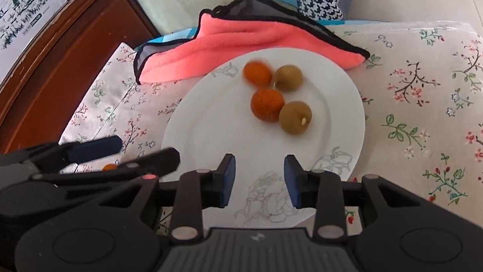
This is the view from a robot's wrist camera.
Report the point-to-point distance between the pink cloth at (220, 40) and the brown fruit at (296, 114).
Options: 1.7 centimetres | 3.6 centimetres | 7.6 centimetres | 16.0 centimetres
16.0 centimetres

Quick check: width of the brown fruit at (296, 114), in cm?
2.7 centimetres

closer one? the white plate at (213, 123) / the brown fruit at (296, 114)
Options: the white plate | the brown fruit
the brown fruit

